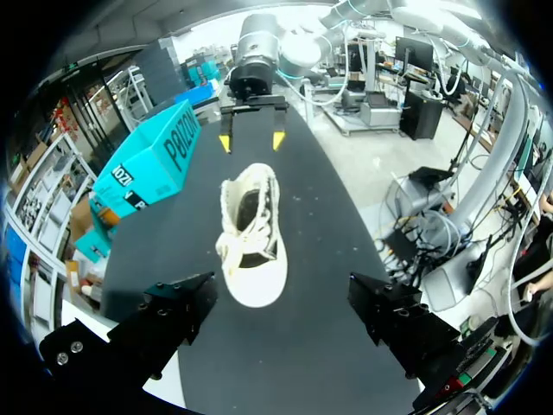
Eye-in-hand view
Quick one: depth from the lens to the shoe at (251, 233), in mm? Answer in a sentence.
The camera is separated from the shoe at (251, 233) by 233 millimeters.
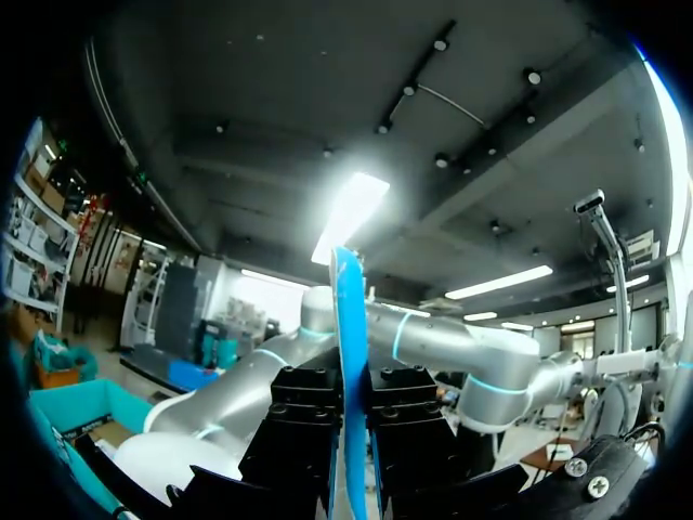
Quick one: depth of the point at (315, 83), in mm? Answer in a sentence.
The camera is separated from the point at (315, 83) by 1409 millimeters.
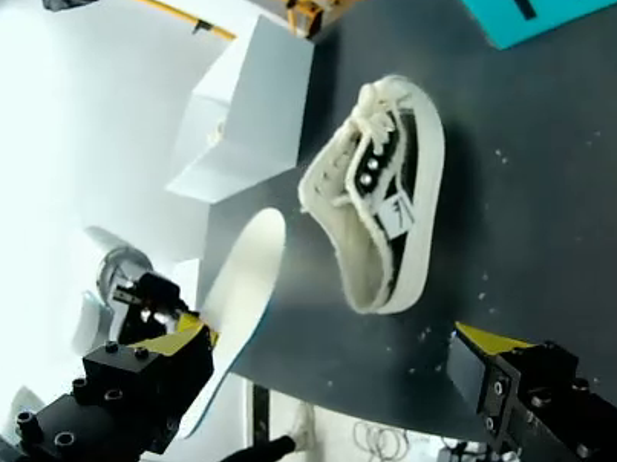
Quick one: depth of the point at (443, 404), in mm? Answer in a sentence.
The camera is separated from the point at (443, 404) by 253 millimeters.
